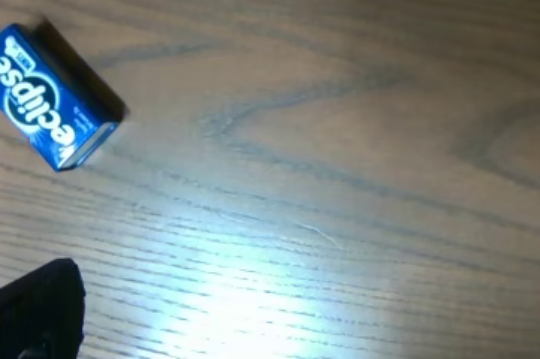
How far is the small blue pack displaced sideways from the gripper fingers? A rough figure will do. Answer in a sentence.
The lateral offset of the small blue pack from the gripper fingertips is 5 in left.
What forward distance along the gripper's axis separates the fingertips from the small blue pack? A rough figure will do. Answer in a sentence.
For the fingertips to be even with the small blue pack, the arm must advance 6 in.
